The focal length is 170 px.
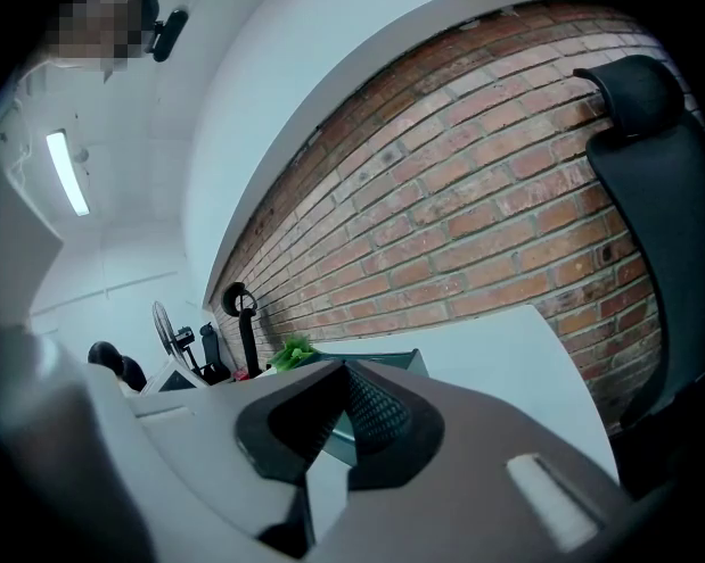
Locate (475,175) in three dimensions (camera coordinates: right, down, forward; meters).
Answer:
(0.257, -0.220, 0.279)

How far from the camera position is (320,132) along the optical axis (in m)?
0.449

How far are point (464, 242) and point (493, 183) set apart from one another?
14.1 cm

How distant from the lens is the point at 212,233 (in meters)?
0.885

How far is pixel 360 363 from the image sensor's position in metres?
0.101

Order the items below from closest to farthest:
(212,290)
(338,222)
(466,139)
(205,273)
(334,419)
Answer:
1. (334,419)
2. (466,139)
3. (338,222)
4. (205,273)
5. (212,290)

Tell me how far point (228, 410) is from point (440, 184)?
17.80 inches

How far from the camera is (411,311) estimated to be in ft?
1.447

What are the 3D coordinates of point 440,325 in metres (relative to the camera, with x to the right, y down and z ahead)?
(0.223, 0.114, 0.405)

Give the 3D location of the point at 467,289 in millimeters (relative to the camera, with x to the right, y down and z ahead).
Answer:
(261, 19, 349)

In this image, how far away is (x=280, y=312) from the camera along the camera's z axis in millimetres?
832

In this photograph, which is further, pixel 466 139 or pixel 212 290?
pixel 212 290

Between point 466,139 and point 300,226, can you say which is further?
point 300,226

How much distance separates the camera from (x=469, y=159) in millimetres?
274

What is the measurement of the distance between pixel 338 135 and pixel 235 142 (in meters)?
0.494

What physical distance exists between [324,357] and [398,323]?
0.764 feet

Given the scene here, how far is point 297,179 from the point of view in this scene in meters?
0.555

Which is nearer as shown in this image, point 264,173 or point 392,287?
point 392,287

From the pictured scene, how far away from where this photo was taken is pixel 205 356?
180.3 cm

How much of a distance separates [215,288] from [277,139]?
1.824 metres

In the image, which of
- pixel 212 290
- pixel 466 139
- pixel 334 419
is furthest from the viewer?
pixel 212 290

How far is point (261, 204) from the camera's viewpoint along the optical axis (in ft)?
2.371

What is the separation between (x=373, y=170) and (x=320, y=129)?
263mm
